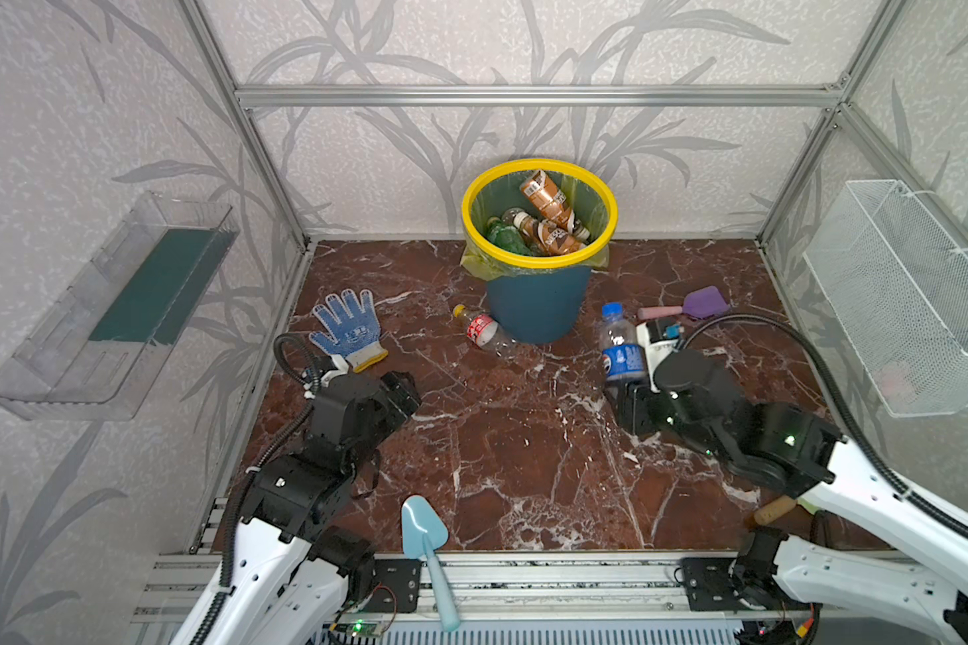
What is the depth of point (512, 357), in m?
1.017
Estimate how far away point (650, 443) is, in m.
0.903
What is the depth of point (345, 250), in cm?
122.4
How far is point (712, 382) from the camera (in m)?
0.493
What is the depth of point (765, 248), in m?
1.287
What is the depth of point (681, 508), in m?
0.832
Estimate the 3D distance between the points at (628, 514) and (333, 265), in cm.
84.9
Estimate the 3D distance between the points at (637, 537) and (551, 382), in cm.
31.1
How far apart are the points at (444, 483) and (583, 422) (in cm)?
27.8
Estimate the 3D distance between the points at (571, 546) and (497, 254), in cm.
49.0
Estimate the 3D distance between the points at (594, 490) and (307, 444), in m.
0.513
